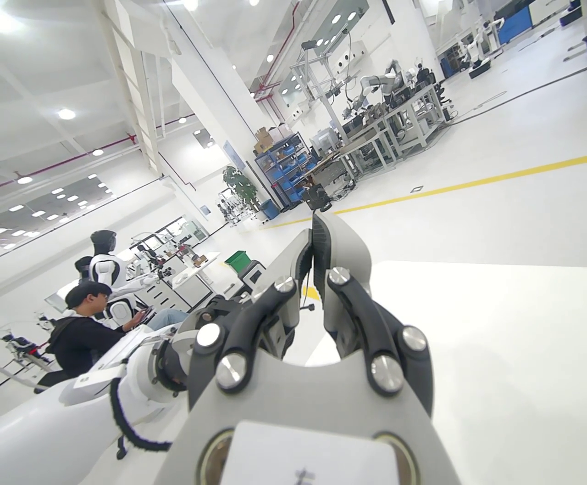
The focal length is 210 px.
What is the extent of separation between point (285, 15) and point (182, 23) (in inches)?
106.19

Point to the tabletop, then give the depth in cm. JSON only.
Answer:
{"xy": [481, 321], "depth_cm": 30.7}

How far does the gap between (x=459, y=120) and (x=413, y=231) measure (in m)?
2.927

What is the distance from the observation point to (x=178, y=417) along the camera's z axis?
58.20 inches

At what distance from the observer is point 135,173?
5.876 m

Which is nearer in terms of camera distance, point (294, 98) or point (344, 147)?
point (344, 147)

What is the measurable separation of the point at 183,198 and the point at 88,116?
2516 millimetres

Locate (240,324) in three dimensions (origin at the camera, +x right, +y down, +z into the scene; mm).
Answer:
(-25, 34, 70)

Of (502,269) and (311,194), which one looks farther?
(311,194)

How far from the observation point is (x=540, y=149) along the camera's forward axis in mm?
1670

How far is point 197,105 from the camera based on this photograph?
4.149 meters

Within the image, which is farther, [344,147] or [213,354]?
[344,147]

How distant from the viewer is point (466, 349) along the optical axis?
287 mm

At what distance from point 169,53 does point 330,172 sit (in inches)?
143.73

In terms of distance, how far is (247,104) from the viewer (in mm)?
4355

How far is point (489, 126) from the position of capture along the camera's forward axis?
8.601ft

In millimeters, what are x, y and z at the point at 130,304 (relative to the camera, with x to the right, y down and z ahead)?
(-1867, 807, 2120)

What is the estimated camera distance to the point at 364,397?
0.180 feet
